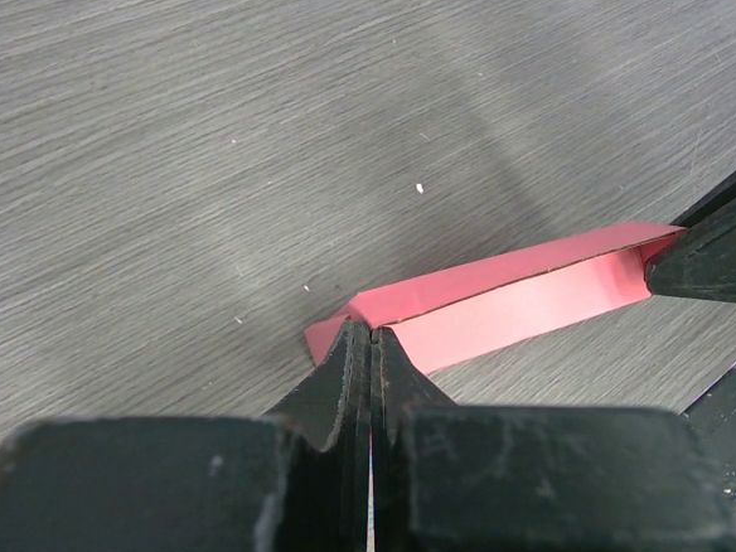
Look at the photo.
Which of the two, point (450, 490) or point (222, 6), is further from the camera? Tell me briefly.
For point (450, 490) versus point (222, 6), the deeper object is point (222, 6).
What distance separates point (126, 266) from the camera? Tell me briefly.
Point (126, 266) sits 217 millimeters from the camera.
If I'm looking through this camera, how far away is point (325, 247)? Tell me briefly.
Measured from the camera, point (325, 247) is 242 millimeters away.
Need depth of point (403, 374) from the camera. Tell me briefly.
Point (403, 374) appears at a camera distance of 101 millimeters.
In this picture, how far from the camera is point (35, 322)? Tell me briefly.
In this image, the depth of point (35, 322) is roughly 204 millimeters.
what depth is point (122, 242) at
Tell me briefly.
Along the camera's viewing axis, point (122, 242) is 218 millimeters out.
